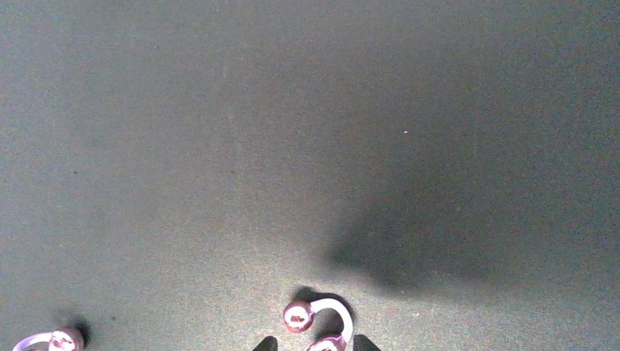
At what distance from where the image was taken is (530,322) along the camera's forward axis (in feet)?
0.376

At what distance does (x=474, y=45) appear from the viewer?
0.119 meters

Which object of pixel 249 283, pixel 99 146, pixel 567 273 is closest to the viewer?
pixel 567 273

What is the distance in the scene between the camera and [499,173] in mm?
117

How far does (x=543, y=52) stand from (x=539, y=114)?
0.073 ft

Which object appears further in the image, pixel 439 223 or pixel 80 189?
pixel 80 189

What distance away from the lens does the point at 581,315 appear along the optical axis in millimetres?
110

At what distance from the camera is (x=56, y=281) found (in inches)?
6.88

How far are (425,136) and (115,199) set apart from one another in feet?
0.505

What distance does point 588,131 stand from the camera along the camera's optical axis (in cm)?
10.9

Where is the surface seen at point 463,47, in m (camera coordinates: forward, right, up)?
(0.120, 0.060, 0.049)

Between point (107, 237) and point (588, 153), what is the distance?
0.706ft

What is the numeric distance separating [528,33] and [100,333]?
240 millimetres

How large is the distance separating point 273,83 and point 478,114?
0.084 m

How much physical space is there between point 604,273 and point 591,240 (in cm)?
1.2

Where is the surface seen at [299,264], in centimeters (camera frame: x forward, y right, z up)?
(13.8, -0.3, -3.8)

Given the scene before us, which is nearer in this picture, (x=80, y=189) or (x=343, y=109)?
(x=343, y=109)

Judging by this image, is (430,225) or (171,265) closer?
(430,225)

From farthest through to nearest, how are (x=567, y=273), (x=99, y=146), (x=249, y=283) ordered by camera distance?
1. (x=99, y=146)
2. (x=249, y=283)
3. (x=567, y=273)

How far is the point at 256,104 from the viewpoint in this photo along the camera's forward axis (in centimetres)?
14.3

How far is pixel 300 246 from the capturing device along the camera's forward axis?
0.452ft

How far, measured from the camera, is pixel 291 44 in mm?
138

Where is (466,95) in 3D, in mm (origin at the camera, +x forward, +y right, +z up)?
(120, 61, 31)
